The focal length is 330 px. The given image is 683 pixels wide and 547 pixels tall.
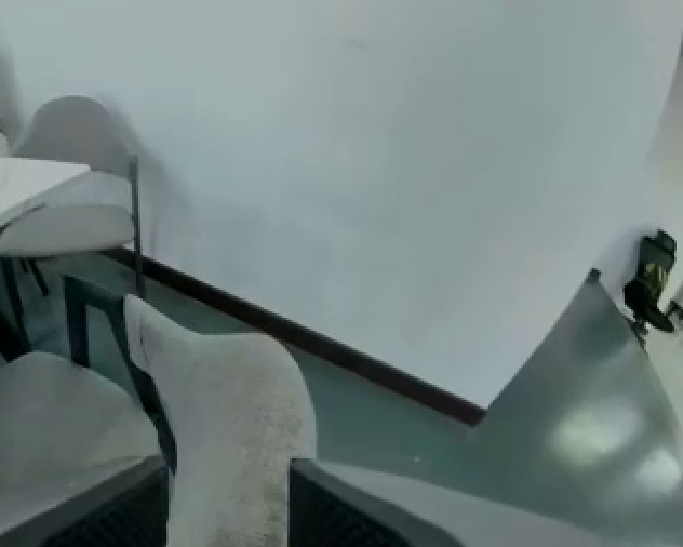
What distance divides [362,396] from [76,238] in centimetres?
106.6

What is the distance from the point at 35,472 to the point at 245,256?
968mm

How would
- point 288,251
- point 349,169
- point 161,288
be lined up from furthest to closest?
point 161,288, point 288,251, point 349,169

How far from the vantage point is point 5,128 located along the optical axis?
3.458 feet

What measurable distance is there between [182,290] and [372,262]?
0.791 meters

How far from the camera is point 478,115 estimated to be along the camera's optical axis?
31.65 inches

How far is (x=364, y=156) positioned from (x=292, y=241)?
345mm

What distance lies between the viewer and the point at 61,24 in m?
0.794

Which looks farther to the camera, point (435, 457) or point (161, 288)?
point (161, 288)

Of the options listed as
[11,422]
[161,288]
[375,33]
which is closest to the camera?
[11,422]

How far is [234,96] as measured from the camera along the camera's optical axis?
0.881 m

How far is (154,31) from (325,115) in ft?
2.086

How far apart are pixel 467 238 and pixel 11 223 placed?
1375 mm

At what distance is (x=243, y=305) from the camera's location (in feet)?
3.974

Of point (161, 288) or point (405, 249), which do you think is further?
point (161, 288)

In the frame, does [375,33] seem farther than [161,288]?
No

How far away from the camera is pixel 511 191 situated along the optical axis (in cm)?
86.7

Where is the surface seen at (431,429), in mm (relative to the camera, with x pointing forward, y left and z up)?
(1117, -340, -536)

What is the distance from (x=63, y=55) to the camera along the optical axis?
2.809 ft

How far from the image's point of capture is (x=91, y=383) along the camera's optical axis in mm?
361

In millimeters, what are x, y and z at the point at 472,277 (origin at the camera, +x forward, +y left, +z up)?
(990, -386, -10)

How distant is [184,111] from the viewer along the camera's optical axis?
92.4cm

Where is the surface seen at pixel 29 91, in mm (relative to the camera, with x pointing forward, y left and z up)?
(945, 1348, 916)
